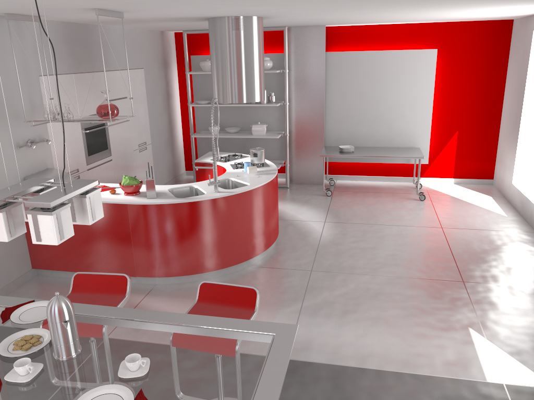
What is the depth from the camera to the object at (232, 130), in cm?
790.0
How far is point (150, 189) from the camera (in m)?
4.477
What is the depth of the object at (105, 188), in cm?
486.8
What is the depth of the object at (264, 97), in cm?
737.5
